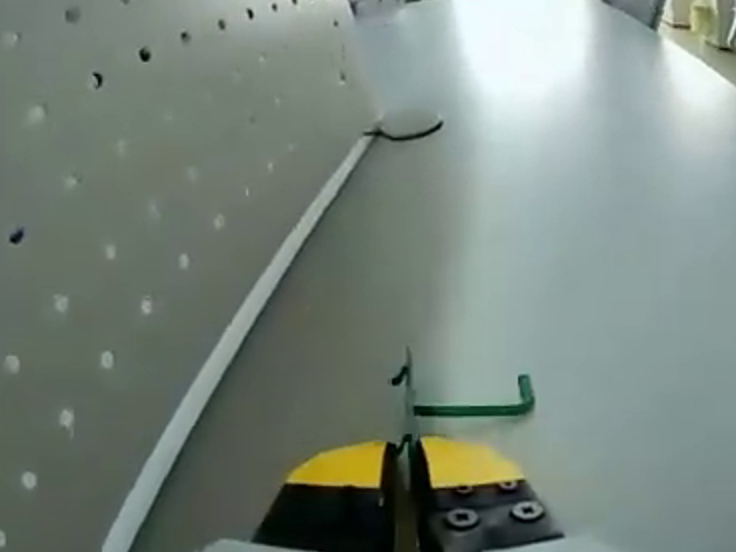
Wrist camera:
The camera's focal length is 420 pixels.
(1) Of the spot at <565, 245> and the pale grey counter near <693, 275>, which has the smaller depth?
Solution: The pale grey counter near <693, 275>
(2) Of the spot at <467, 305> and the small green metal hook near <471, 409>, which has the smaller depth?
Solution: The small green metal hook near <471, 409>
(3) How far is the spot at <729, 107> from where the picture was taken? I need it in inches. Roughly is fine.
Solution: 9 inches
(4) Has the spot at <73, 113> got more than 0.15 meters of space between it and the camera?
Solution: No
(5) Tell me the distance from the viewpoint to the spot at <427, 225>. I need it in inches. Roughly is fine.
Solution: 9 inches
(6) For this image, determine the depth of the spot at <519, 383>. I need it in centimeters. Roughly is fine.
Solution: 13 centimeters
